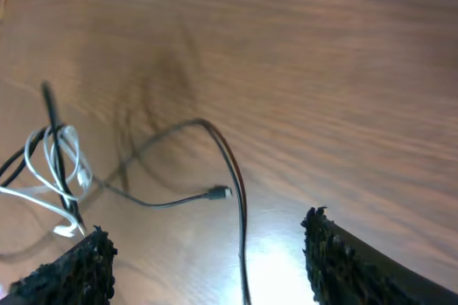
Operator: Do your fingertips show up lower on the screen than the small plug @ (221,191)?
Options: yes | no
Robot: yes
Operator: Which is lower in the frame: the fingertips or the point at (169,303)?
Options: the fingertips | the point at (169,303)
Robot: the point at (169,303)
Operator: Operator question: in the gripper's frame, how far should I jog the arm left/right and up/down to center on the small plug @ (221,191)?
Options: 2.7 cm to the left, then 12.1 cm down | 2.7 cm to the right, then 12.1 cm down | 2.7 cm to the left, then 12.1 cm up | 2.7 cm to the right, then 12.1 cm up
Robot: 2.7 cm to the right, then 12.1 cm down
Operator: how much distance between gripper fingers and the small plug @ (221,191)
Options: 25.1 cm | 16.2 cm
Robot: 25.1 cm
